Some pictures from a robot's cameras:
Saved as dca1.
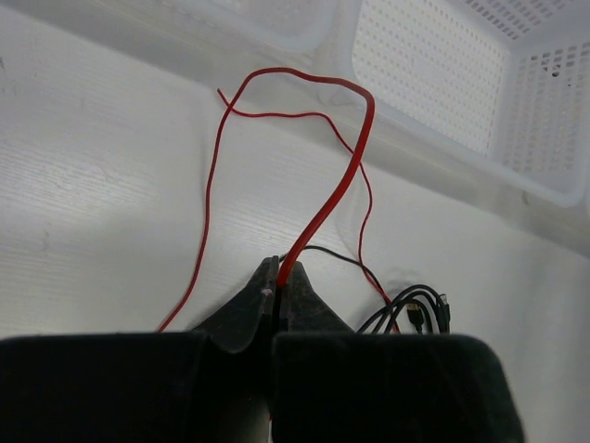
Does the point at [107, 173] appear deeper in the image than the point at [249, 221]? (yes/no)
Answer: No
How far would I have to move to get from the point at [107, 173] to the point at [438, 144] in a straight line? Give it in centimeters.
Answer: 27.5 cm
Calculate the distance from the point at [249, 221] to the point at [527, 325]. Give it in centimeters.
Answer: 45.2 cm
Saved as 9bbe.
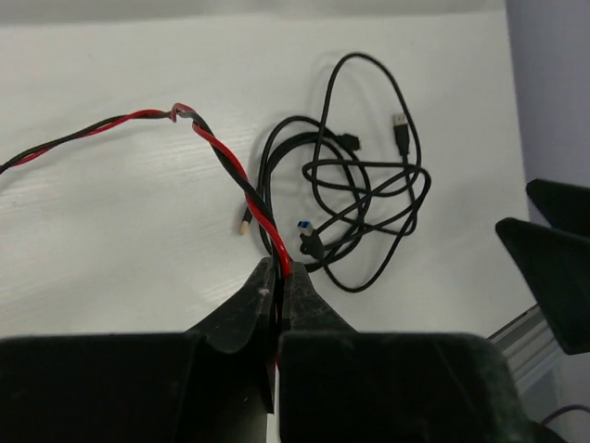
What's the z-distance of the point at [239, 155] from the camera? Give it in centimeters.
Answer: 33.0 cm
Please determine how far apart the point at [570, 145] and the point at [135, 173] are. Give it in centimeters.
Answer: 59.9 cm
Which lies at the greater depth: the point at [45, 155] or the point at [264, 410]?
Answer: The point at [45, 155]
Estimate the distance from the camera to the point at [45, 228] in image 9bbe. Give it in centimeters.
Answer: 26.1 cm
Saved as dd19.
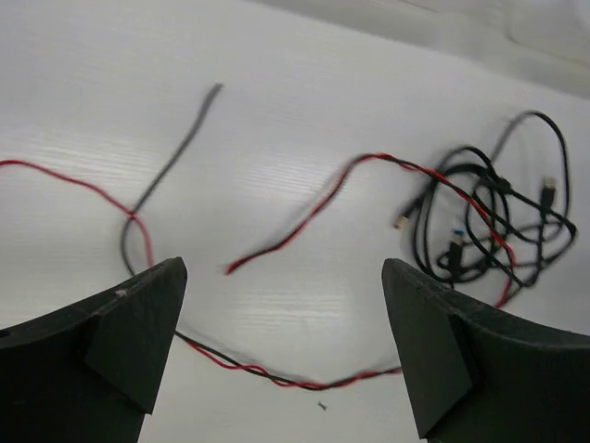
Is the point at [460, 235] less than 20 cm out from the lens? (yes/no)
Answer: No
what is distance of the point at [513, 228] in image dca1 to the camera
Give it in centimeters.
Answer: 51.1 cm
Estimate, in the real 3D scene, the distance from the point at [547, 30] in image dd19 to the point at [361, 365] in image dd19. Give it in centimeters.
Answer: 43.8 cm
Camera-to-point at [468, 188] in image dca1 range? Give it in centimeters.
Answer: 47.0 cm
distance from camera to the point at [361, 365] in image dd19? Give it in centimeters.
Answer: 37.5 cm
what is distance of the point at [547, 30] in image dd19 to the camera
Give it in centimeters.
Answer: 42.0 cm
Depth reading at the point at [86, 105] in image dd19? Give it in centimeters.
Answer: 27.8 cm
